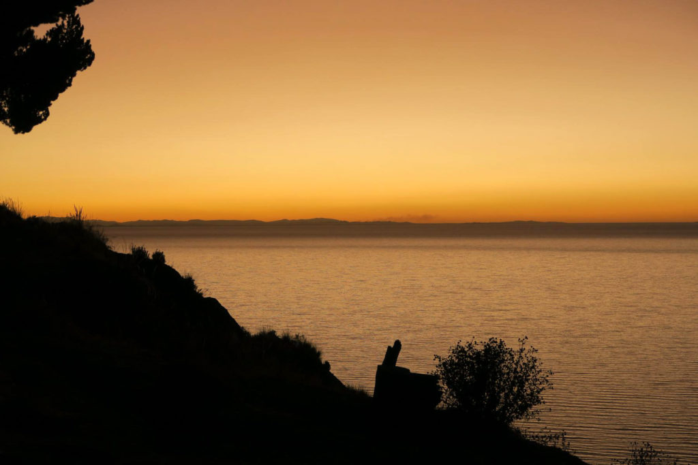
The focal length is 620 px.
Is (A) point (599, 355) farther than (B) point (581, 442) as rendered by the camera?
Yes

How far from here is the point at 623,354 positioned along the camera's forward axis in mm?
37594

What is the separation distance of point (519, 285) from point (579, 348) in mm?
39414

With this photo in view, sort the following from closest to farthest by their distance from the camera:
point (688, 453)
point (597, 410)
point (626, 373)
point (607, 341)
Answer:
point (688, 453) → point (597, 410) → point (626, 373) → point (607, 341)

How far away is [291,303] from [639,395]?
118 feet

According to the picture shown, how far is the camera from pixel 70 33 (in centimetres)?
2286

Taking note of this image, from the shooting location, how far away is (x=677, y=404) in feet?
90.2

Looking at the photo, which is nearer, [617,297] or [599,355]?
[599,355]

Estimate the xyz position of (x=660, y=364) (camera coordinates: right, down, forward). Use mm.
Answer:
(17499, 7420, 34938)

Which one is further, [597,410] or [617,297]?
[617,297]

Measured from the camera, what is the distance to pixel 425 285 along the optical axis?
76.8 m

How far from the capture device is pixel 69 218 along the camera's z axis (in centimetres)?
2303

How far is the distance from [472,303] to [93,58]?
4393 cm

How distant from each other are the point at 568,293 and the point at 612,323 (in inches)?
873

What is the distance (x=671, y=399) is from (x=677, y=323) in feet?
78.4

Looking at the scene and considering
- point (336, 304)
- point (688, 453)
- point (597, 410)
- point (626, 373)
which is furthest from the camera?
point (336, 304)

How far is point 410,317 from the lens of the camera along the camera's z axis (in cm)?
5050

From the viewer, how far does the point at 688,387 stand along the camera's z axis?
99.3ft

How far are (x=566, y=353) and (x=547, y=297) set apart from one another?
29880 mm

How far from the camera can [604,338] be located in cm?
4256

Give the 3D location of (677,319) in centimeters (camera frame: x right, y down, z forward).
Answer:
(2680, 712, 5084)

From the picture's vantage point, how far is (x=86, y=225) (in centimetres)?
2305

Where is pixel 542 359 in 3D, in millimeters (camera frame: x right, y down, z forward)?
(11377, 7464, 36656)
